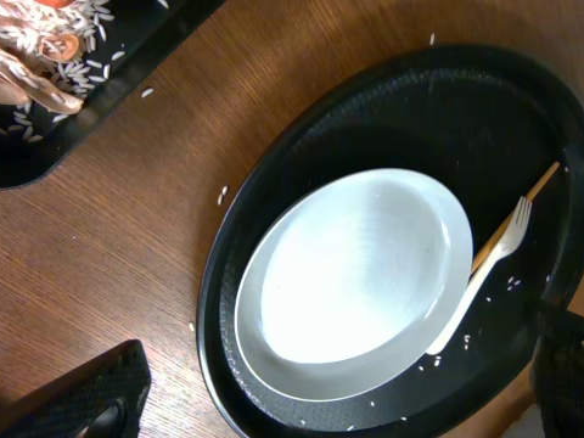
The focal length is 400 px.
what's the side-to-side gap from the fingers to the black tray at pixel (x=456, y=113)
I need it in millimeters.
Right: 79 millimeters.

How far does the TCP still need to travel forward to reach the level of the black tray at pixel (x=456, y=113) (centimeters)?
21.0 centimeters.

